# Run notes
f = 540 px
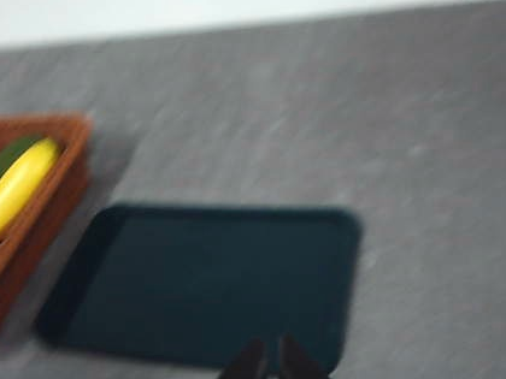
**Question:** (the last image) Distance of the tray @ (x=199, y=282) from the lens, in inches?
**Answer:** 18.1

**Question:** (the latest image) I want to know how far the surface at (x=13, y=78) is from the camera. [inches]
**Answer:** 32.6

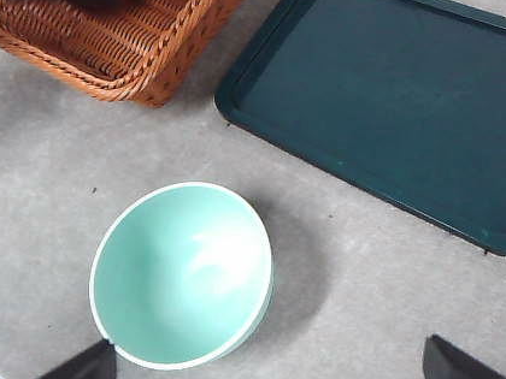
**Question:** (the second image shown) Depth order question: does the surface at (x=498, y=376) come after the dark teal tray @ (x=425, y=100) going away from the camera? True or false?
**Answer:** False.

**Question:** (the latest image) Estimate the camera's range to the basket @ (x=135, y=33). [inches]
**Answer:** 19.7

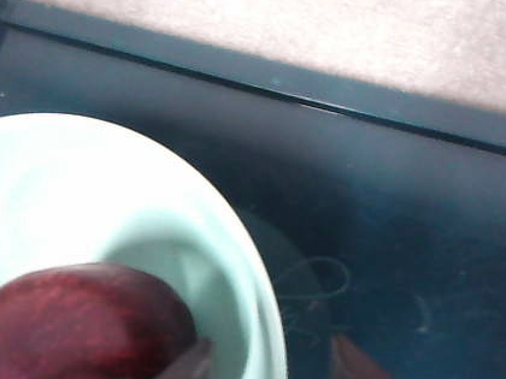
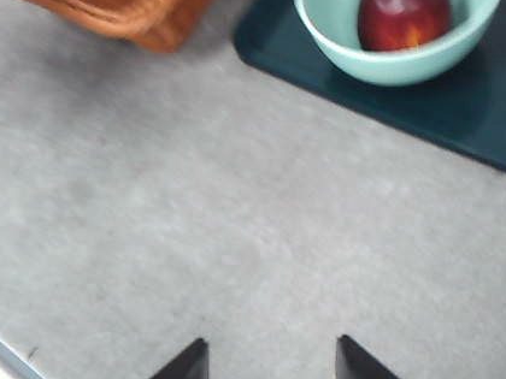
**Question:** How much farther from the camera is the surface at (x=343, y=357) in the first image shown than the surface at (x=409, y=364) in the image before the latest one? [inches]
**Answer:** 9.0

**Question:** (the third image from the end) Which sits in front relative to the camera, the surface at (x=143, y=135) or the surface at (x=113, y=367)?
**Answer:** surface at (x=113, y=367)

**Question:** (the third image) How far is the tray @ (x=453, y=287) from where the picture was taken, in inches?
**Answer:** 6.1

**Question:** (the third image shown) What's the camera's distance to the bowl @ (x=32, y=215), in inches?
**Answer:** 6.2

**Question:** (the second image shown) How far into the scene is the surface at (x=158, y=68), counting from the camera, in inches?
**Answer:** 16.0

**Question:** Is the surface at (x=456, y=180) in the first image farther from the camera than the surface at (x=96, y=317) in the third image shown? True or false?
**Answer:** True.

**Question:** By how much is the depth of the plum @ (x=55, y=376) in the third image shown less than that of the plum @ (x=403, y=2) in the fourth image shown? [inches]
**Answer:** 8.2

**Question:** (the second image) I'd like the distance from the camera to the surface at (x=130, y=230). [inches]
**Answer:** 14.3

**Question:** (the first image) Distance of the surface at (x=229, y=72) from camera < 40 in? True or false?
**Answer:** True.

